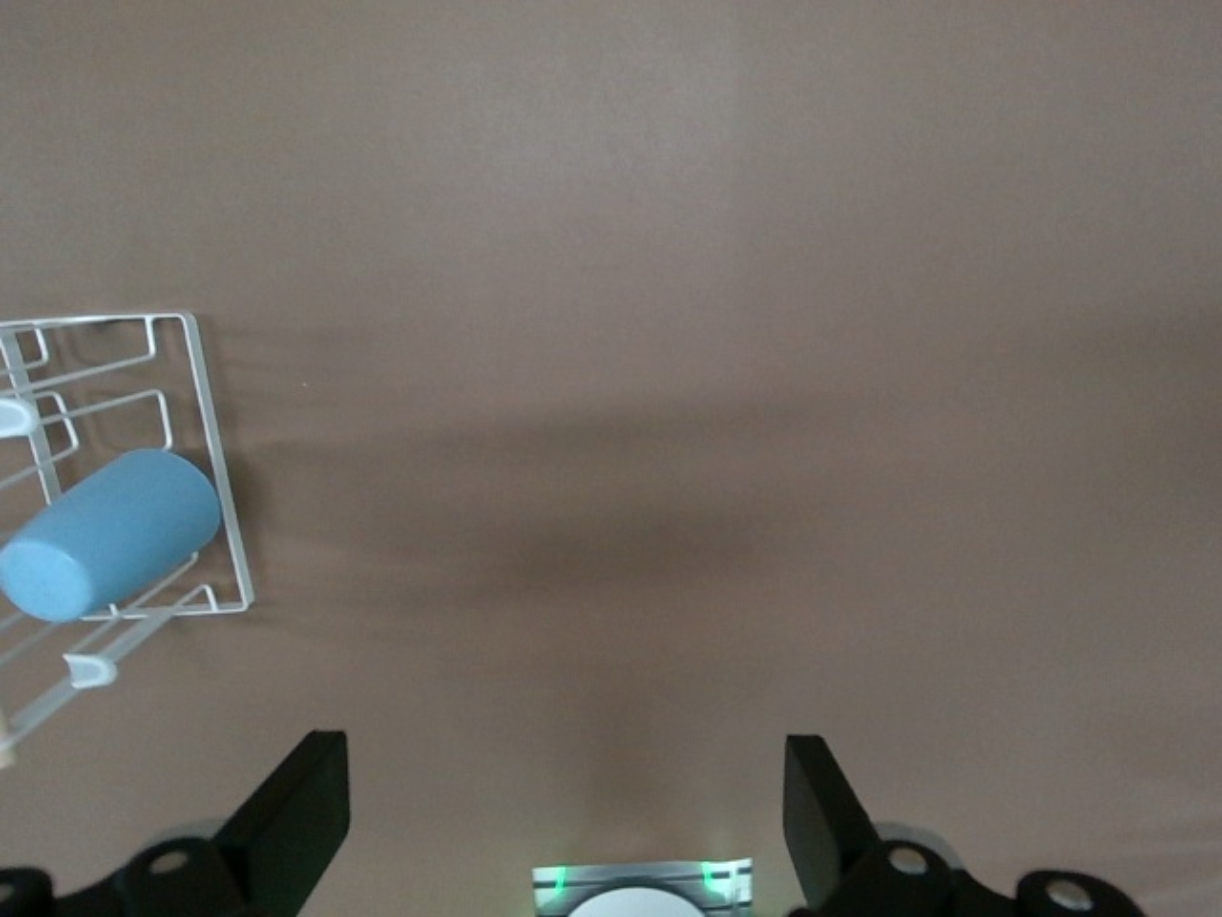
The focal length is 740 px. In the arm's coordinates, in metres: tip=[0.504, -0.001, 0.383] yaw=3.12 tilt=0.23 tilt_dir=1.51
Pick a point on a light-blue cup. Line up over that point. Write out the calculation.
Light-blue cup: at (142, 514)
Where the gripper would land: (606, 383)
Error right in the picture ≈ -0.283 m
Error up in the picture ≈ -0.051 m
Picture right, in the arm's axes = (cos(yaw), sin(yaw)) = (cos(3.12), sin(3.12)) = (-1.000, 0.022)
Picture up, in the arm's axes = (-sin(yaw), cos(yaw)) = (-0.022, -1.000)
Move = error right × picture right + error up × picture up = -0.283 × (-1.000, 0.022) + (-0.051) × (-0.022, -1.000) = (0.284, 0.045) m
Target = tip + move = (0.504, -0.001) + (0.284, 0.045) = (0.788, 0.044) m
Distance to move = √(0.284² + 0.045²) = 0.288 m
Lined up to begin with (within 0.02 m)? 0.288 ≥ 0.02, so no
